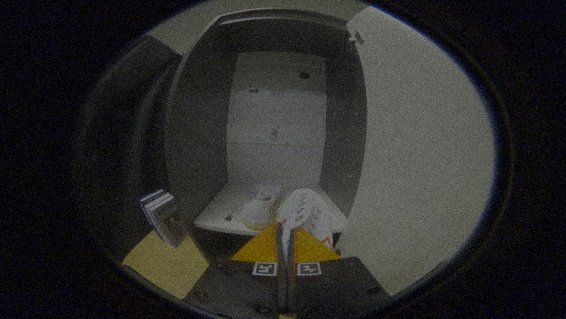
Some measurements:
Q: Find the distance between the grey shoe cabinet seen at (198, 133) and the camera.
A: approximately 290mm
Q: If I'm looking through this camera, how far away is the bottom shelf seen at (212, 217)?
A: approximately 268mm
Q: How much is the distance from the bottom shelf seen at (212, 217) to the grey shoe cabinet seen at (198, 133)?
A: approximately 223mm
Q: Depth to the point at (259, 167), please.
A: approximately 495mm
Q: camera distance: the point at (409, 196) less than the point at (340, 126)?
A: yes
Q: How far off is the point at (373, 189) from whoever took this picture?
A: approximately 220mm
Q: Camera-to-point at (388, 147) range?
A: approximately 188mm
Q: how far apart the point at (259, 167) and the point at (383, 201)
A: approximately 398mm
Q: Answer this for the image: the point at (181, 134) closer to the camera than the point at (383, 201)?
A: no
